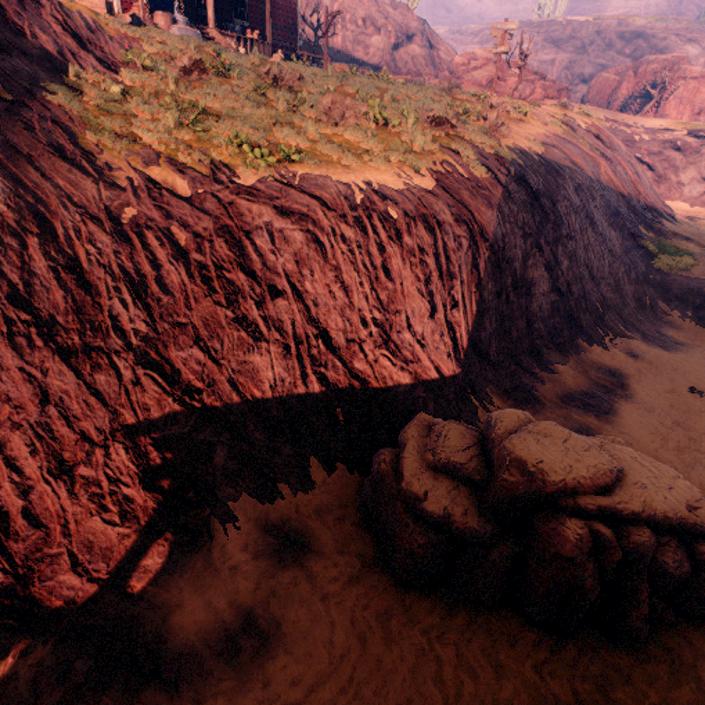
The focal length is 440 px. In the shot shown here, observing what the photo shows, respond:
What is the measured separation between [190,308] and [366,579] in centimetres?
504

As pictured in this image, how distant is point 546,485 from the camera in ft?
18.2

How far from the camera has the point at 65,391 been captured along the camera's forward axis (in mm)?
6249

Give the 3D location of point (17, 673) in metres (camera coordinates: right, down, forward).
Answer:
(-3.73, 3.59, 4.88)

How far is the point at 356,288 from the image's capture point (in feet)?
29.0

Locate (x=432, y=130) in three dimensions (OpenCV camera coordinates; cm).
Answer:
(232, -627, 1292)

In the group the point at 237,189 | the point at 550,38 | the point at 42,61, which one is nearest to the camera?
the point at 237,189

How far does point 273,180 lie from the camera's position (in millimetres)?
8894

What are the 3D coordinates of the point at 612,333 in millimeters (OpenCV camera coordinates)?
(8443, -600, 14100)

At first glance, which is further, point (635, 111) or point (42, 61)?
point (635, 111)

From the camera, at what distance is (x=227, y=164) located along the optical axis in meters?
8.94

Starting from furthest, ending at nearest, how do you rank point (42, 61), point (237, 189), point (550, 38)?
point (550, 38), point (42, 61), point (237, 189)

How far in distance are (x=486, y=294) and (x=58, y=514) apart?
962cm

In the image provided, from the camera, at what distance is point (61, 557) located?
5.67 metres

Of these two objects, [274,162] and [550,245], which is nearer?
[274,162]

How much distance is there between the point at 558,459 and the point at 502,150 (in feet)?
36.5

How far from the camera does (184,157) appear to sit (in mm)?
8802

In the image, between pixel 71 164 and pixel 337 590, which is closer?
pixel 337 590

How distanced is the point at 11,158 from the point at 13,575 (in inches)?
223

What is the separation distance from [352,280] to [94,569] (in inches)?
244

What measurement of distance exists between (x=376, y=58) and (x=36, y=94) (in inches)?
1469

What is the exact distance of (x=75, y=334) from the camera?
644 centimetres

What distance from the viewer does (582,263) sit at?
47.8 ft
